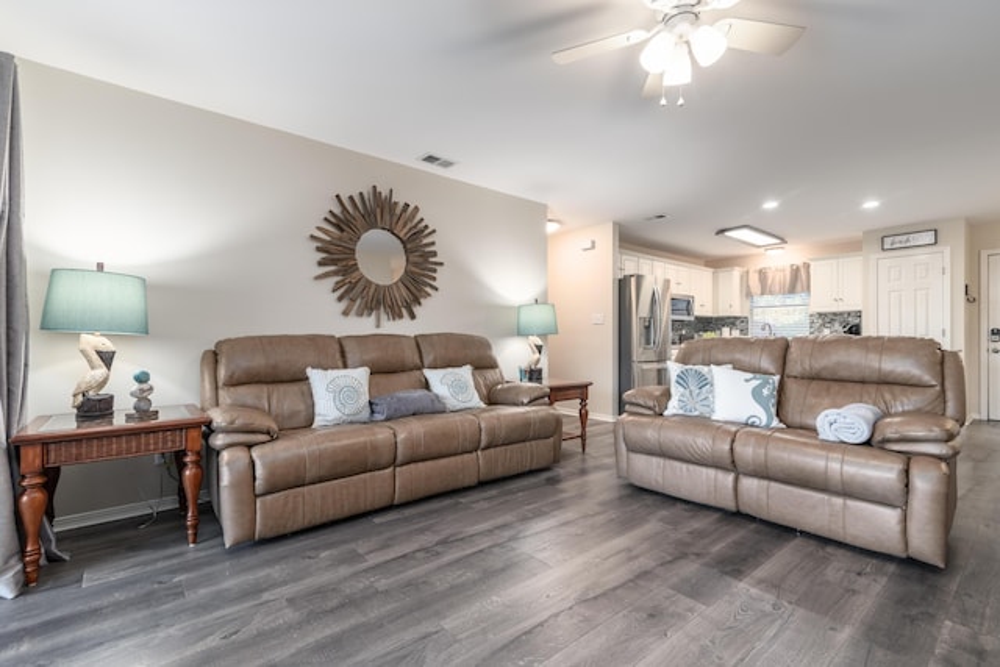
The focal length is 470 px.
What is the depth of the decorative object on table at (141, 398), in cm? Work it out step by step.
Endpoints: (143, 370), (143, 420)
True span: about 25.6 cm
Apparent span = 420 - 370 = 50 px
Depth = focal length * true span / apparent span = 470 * 25.6 / 50 = 240.6 cm
